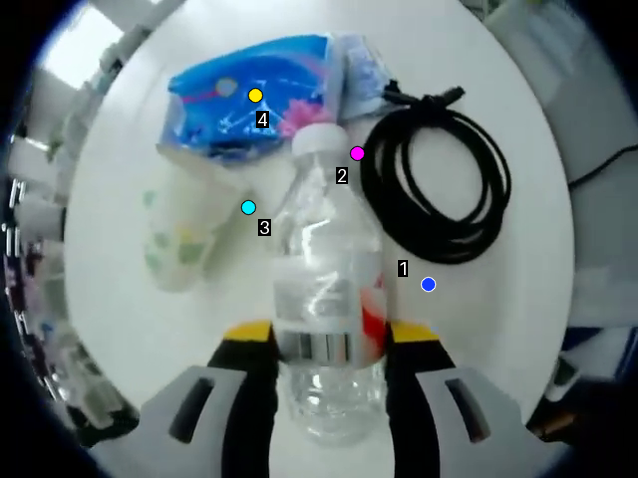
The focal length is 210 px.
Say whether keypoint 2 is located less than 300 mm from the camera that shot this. Yes
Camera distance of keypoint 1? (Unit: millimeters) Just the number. 122
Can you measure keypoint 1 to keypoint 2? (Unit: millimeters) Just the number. 99
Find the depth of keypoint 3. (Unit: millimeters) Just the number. 145
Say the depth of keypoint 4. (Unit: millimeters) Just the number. 120
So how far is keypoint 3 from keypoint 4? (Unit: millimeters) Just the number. 82
